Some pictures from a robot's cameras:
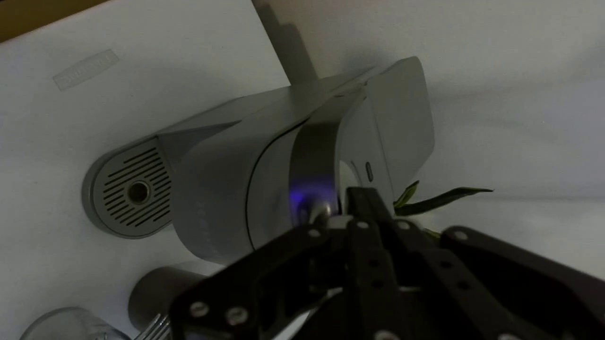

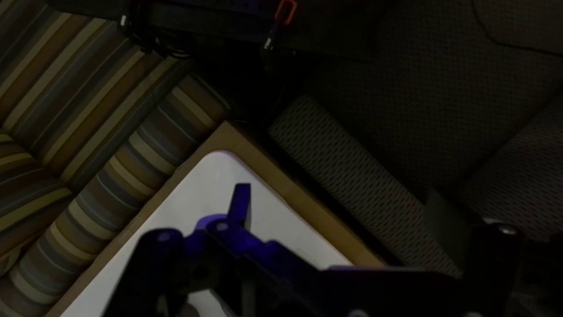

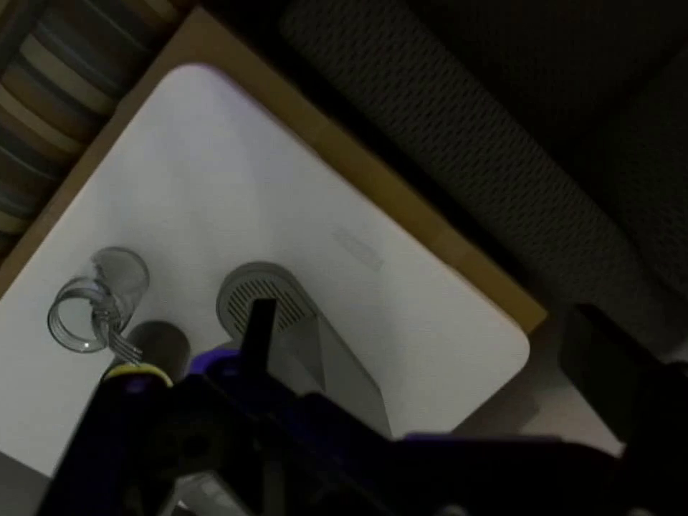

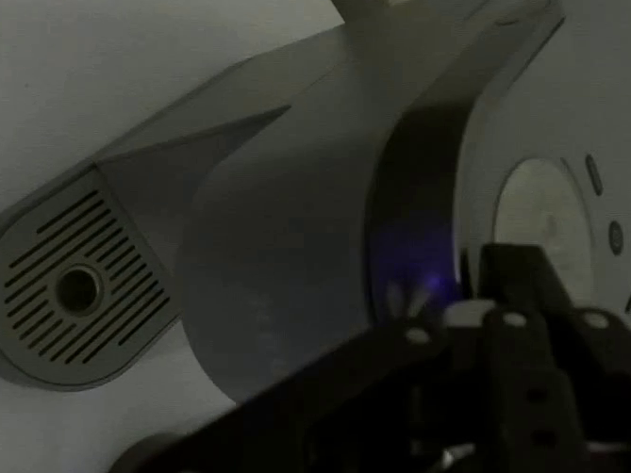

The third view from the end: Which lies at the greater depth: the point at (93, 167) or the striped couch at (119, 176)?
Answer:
It's the point at (93, 167).
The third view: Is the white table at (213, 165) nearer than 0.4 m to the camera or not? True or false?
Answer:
false
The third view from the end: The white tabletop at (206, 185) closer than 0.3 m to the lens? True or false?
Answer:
false
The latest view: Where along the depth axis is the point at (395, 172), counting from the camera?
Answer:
I'd say 0.187 m.
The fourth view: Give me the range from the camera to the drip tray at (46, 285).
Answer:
Somewhere near 0.394 m.
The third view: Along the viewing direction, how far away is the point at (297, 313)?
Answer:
That's 0.669 m.
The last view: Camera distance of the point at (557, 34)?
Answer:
About 0.240 m from the camera.
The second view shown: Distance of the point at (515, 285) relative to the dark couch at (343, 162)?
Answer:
Close to 0.643 m.
